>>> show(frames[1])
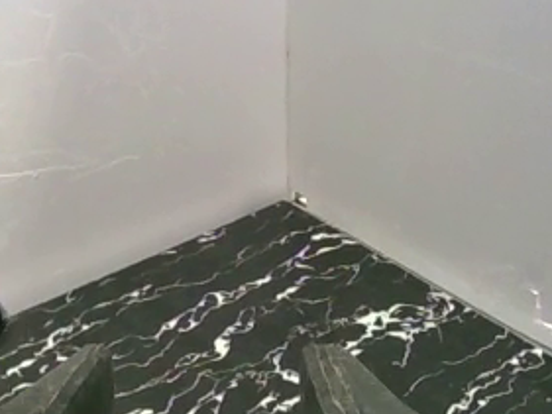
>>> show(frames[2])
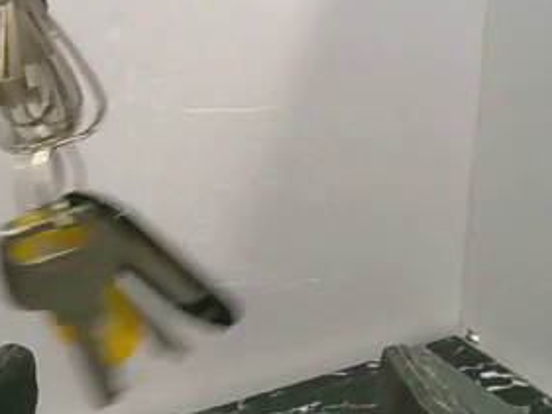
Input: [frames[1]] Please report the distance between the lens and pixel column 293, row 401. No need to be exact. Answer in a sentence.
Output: The z-distance from the camera to pixel column 293, row 401 is 673 mm.
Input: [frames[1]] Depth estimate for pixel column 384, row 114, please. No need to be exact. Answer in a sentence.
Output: By my estimate, pixel column 384, row 114 is 847 mm from the camera.
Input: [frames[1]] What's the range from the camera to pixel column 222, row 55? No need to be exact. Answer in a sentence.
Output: Seen from the camera, pixel column 222, row 55 lies at a depth of 871 mm.
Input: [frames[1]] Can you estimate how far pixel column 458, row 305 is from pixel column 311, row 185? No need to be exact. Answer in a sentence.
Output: The distance from pixel column 311, row 185 to pixel column 458, row 305 is 262 mm.
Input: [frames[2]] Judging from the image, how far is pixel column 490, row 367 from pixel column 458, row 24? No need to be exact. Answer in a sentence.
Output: The 3D distance between pixel column 490, row 367 and pixel column 458, row 24 comes to 398 mm.
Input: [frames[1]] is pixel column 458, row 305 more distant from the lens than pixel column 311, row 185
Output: No
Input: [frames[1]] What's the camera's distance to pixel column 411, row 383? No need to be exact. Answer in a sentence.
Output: Pixel column 411, row 383 sits 697 mm from the camera.
